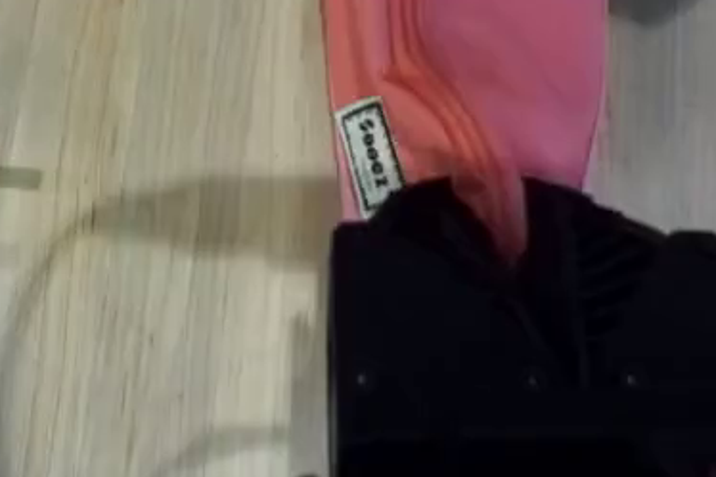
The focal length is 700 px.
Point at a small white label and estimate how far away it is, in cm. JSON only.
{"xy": [374, 165], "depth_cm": 19.3}
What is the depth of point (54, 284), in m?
0.262
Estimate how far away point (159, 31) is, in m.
0.276
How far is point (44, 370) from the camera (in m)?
0.257
